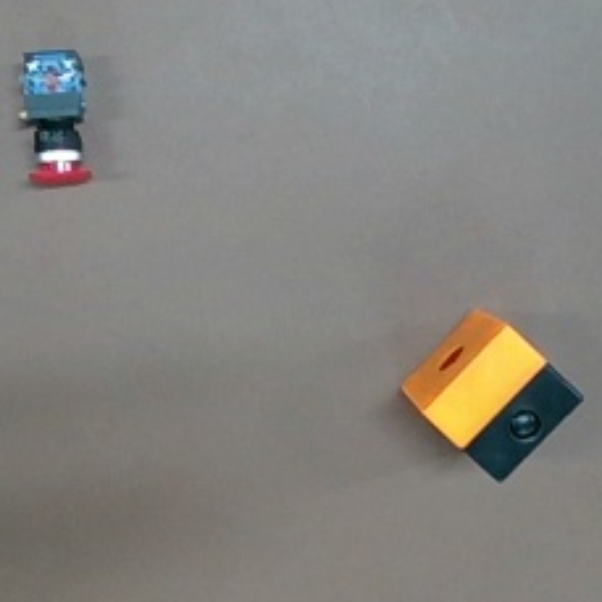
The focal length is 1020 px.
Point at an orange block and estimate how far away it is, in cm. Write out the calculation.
Pixel: (474, 374)
Edge pixels: (431, 418), (515, 331)
Size in pixels = √((515 - 431)² + (418 - 331)²) = 121 px
Physical size ≈ 7.0 cm
Depth = focal length · physical size / size in pixels = 1020 · 7.0 / 121 = 59.0 cm
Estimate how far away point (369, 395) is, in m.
0.668
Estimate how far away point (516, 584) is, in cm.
68.9
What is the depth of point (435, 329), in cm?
66.0
